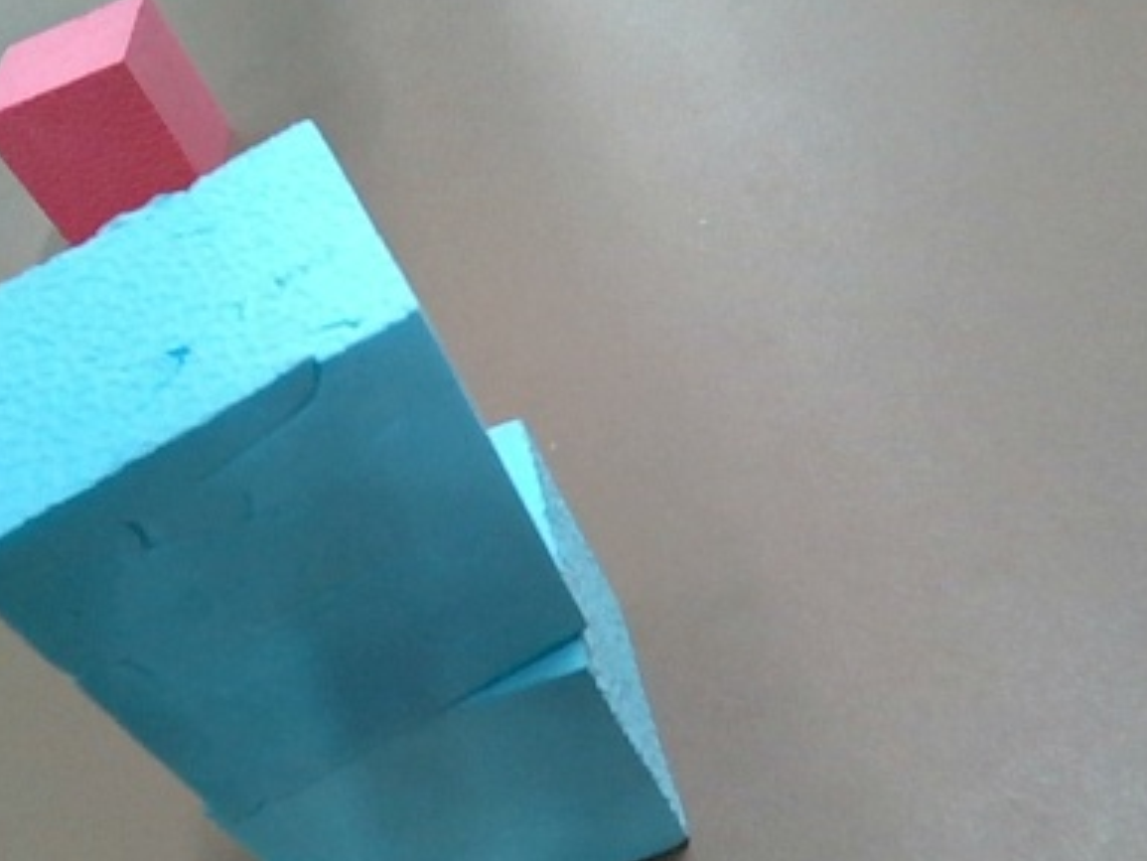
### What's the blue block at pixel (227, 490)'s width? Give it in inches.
About 2.3 inches

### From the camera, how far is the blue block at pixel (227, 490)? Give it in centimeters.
About 13.3 centimeters

